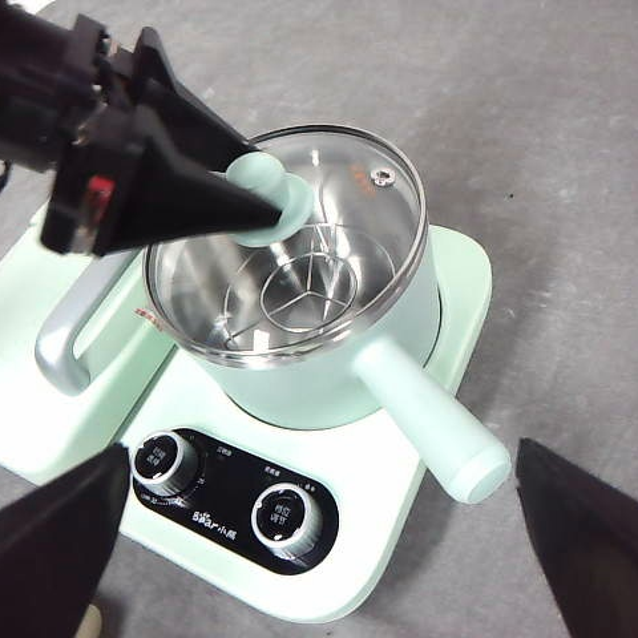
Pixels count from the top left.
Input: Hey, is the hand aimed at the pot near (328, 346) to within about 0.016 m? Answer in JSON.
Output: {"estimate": false}
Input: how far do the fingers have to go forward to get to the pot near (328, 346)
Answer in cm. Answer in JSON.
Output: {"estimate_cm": 15}
